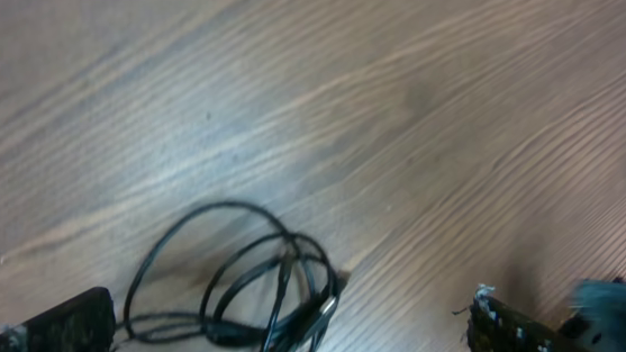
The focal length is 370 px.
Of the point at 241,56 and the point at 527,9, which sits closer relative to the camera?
the point at 241,56

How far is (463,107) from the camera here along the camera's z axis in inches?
16.33

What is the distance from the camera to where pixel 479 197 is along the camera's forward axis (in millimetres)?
410

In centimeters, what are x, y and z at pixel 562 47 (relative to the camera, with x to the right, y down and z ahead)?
(30.8, -15.8, 46.3)

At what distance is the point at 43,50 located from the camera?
303 mm

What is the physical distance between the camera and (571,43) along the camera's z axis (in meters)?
0.47

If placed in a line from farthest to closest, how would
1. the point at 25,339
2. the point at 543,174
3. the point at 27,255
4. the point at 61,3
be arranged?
the point at 543,174 > the point at 61,3 > the point at 27,255 > the point at 25,339

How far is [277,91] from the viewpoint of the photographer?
1.170ft

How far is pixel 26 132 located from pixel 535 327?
0.37 m

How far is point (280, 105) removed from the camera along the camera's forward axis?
356 mm

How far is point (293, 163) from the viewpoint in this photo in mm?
355

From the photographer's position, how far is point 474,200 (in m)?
0.41

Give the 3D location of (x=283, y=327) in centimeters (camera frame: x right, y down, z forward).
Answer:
(-2.1, 10.8, 25.8)

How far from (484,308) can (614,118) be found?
523mm

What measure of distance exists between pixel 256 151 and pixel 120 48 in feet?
0.50

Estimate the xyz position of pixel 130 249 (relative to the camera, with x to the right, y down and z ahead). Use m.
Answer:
(-0.158, 0.063, 0.308)

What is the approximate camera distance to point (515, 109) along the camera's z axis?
1.425 feet

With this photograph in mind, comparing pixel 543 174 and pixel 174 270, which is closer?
pixel 174 270

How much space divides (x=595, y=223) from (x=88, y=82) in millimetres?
574

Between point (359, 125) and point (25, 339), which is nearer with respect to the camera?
point (25, 339)

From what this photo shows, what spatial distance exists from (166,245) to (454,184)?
0.30m

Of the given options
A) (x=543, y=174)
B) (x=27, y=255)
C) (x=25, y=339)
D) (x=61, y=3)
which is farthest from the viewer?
(x=543, y=174)

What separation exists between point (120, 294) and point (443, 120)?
0.36 meters
